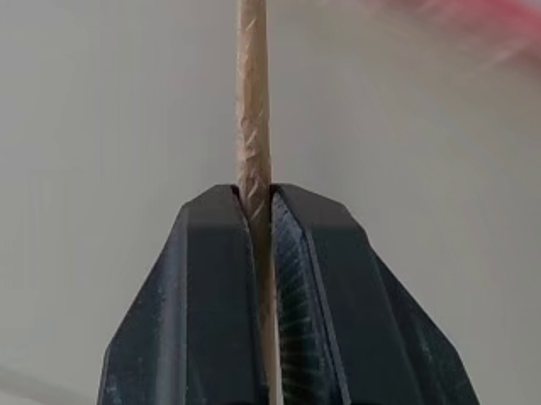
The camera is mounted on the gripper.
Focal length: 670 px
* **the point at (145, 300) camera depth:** 7 centimetres
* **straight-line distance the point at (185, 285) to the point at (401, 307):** 2 centimetres
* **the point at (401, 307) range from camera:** 7 centimetres
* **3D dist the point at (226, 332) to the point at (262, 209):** 3 centimetres
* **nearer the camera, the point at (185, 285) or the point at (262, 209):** the point at (185, 285)
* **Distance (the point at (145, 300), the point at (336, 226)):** 2 centimetres
